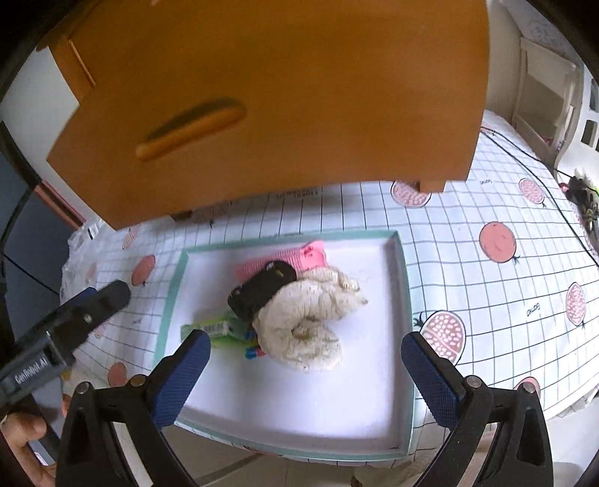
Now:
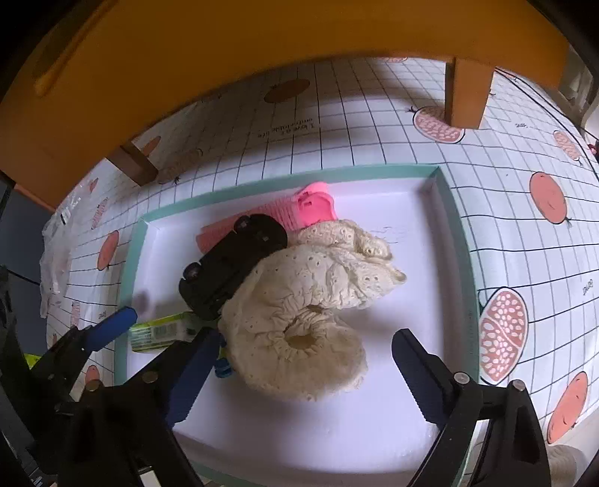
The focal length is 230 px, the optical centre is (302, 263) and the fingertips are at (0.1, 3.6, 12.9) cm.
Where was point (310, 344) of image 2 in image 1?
[307, 338]
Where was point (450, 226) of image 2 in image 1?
[401, 270]
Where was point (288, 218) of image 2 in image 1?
[297, 263]
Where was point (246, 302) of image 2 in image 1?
[271, 311]
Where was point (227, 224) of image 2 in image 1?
[256, 264]
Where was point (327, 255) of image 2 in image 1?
[319, 287]
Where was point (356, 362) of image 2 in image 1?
[335, 352]
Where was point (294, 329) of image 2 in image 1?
[297, 329]
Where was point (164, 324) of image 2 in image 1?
[213, 324]
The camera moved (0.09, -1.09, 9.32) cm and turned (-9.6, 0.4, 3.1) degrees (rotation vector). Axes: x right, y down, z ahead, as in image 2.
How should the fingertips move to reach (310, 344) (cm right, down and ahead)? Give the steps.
Match in image 1: (307, 338)
Lens distortion: small
With the camera's turn undone = (307, 338) rotated by (9.6, -0.4, -3.1) degrees = (308, 297)
Disparity in y = 297 − 344 = -47 px
Pixels from centre = 297 − 263 = 34 px
Depth = (focal length × move down − pixels from centre × move ahead) / disparity = (230 × (-1.09) − 34 × 9.32) / (-47) = (-250.7 − 316.88) / (-47) = -567.58 / (-47) = 12.1 cm
Right of the camera ≈ 0.4 cm
Down from the camera ≈ 4.5 cm
Offset = (right, down, depth) − fingertips = (0.4, 4.5, 12.1) − (0.1, 3.6, 12.9) = (0.3, 0.9, -0.8) cm
Between the fingers? yes
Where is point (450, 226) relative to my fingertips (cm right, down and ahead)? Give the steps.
Match in image 1: (401, 270)
Lens distortion: too large to triangulate
Estimated depth ≈ 13.3 cm
Right of the camera ≈ 10.2 cm
Down from the camera ≈ -2.6 cm
Offset = (right, down, depth) − fingertips = (10.2, -2.6, 13.3) − (0.1, 3.6, 12.9) = (10.1, -6.2, 0.4) cm
Between the fingers? no
